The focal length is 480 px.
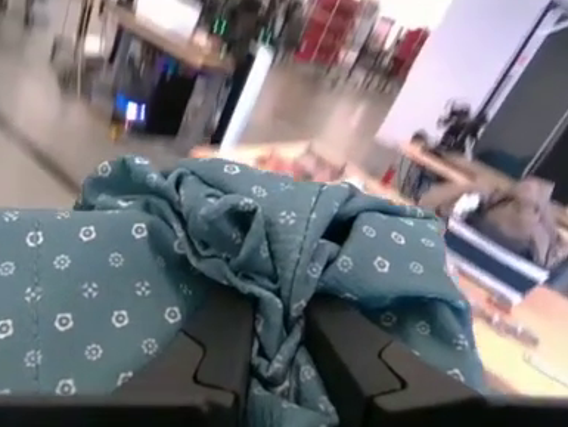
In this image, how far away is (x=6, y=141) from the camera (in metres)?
2.343

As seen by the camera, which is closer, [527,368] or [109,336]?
[109,336]

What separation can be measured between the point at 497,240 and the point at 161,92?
232.7 centimetres

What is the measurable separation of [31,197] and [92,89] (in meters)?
1.539

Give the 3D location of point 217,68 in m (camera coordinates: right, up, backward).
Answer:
(-0.401, 0.857, -2.815)

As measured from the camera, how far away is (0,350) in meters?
0.097

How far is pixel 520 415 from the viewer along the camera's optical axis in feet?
0.122

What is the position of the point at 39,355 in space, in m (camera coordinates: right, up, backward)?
(-0.054, -0.031, -0.099)

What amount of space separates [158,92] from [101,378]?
3068mm

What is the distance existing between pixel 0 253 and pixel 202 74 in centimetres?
309.6

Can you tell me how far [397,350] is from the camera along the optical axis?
72 millimetres

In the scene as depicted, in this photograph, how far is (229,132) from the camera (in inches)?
102.34

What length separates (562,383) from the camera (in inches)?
39.58

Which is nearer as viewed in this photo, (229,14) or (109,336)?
(109,336)

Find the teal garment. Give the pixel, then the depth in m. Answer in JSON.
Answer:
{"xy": [276, 259], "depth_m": 0.101}

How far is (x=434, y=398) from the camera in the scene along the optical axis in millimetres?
59

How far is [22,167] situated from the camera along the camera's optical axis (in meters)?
2.212

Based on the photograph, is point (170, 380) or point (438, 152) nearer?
point (170, 380)
